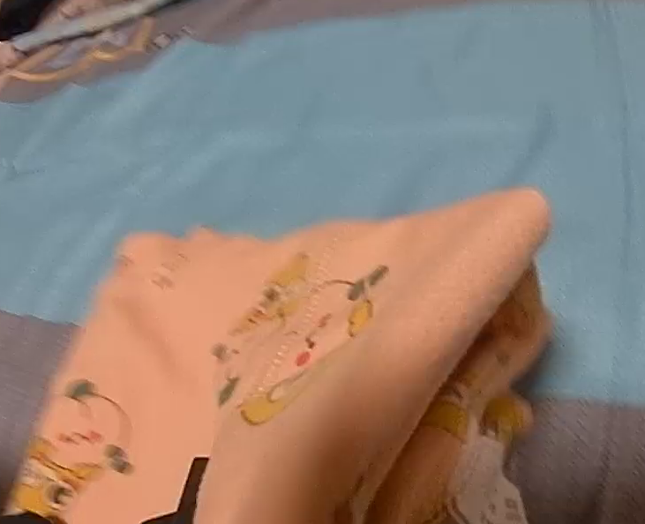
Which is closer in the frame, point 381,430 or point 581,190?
point 381,430

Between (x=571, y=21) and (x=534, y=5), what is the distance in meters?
0.030

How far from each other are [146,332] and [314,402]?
3.86 inches

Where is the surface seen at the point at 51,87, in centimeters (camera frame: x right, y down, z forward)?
(-28.5, -19.7, 51.1)

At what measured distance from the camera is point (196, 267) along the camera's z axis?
6.91 inches

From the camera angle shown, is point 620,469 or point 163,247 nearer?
point 620,469

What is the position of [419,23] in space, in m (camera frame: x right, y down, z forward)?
(0.060, -0.146, 0.303)

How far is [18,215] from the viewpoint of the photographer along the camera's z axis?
357 mm

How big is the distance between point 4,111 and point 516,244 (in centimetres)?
60.7

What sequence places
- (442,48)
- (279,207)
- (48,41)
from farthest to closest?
1. (48,41)
2. (442,48)
3. (279,207)

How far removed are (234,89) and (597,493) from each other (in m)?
0.299

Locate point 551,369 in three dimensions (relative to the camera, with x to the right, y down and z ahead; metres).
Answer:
(0.068, 0.030, 0.147)

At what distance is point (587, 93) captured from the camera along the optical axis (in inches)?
8.48

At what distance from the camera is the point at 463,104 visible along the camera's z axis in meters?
0.239

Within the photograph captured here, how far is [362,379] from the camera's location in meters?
0.081

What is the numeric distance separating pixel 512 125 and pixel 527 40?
0.073m

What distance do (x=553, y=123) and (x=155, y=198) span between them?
8.03 inches

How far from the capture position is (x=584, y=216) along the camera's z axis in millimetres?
177

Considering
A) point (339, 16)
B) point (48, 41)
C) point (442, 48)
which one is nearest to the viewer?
point (442, 48)

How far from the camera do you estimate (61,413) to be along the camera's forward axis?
15.3 centimetres

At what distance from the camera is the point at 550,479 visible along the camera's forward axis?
12.8 cm

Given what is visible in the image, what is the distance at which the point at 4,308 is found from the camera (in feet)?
0.938

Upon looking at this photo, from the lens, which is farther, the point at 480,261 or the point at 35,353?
the point at 35,353
